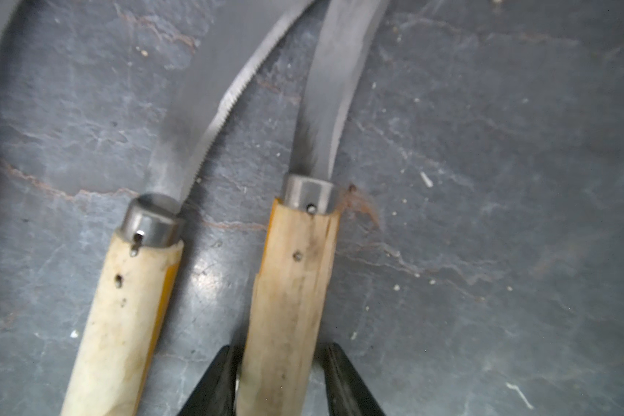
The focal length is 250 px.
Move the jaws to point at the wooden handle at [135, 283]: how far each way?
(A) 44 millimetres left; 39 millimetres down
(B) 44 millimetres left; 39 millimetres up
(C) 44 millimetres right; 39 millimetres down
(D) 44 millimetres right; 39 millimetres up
B
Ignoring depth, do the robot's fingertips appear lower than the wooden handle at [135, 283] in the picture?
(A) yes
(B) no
A
